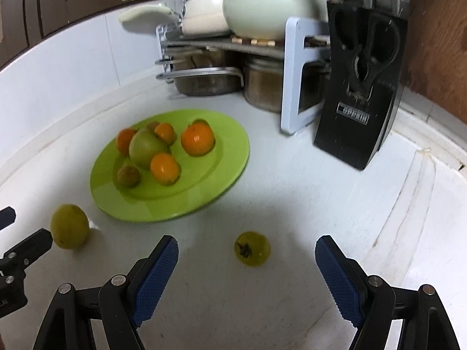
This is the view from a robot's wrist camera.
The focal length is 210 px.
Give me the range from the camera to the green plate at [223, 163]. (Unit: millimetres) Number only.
243
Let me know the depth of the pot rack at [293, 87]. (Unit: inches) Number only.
9.2
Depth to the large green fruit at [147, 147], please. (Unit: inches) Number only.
8.8
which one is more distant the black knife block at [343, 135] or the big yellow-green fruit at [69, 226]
black knife block
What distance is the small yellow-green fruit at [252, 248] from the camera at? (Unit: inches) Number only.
6.2
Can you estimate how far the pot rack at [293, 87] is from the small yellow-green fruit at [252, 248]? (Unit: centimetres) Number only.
19.1
